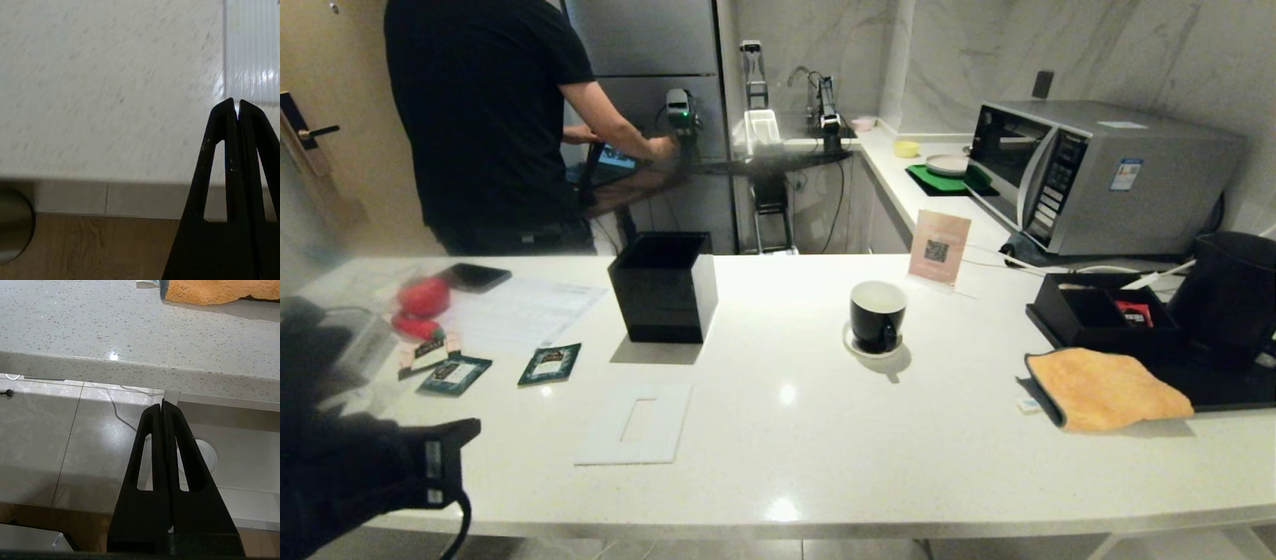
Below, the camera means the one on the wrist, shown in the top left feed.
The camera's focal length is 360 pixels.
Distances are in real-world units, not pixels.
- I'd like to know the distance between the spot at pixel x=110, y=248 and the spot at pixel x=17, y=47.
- Approximately 89 cm
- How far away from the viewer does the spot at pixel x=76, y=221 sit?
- Approximately 113 cm
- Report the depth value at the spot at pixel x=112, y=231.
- Approximately 112 cm
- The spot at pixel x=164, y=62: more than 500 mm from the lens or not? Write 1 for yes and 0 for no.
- 0
